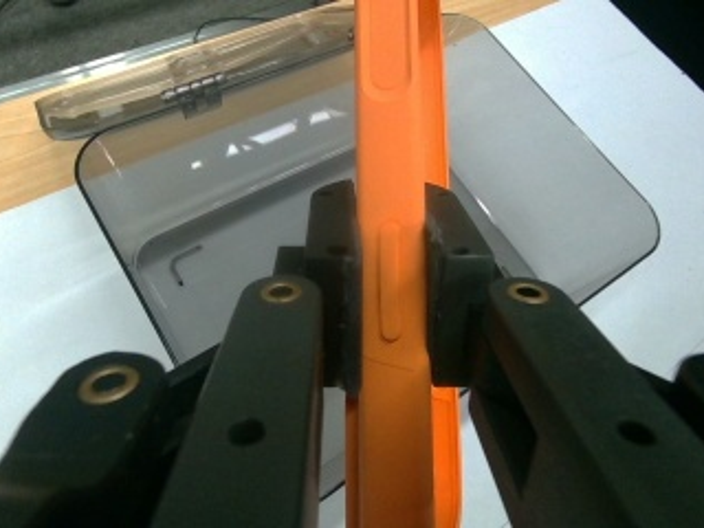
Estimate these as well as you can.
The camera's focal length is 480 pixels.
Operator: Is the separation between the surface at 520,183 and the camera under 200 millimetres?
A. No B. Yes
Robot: A
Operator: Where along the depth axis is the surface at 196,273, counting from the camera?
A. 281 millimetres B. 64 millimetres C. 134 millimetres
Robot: A
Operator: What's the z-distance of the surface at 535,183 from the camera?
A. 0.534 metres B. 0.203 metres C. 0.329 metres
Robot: C
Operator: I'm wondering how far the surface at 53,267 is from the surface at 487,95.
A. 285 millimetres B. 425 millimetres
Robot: A
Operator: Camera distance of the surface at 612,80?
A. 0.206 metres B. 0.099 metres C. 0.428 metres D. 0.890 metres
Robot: C
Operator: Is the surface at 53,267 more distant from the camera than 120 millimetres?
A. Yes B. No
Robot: A
